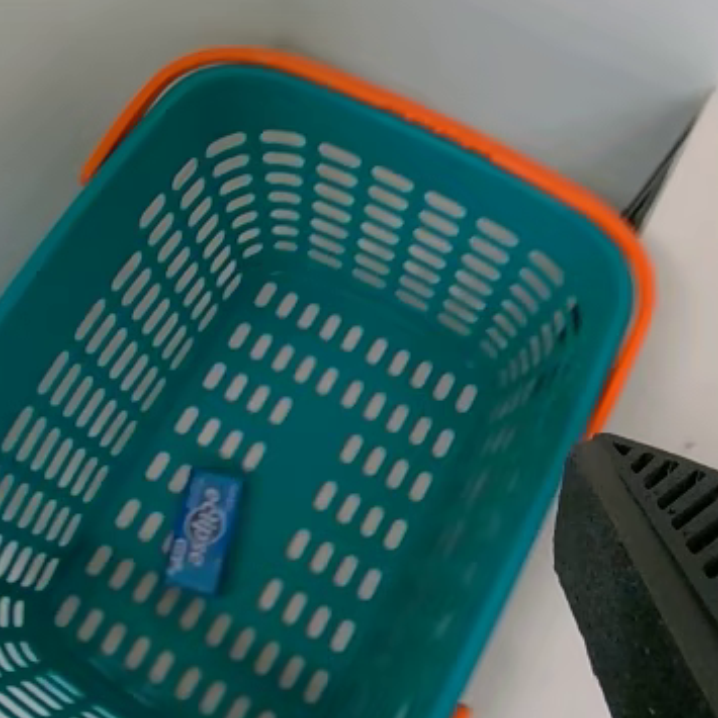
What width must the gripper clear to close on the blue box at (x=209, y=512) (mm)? 36 millimetres
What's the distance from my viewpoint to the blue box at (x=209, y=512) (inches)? Roughly 20.1 inches.
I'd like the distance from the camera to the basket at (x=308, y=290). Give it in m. It's 0.584 metres away.
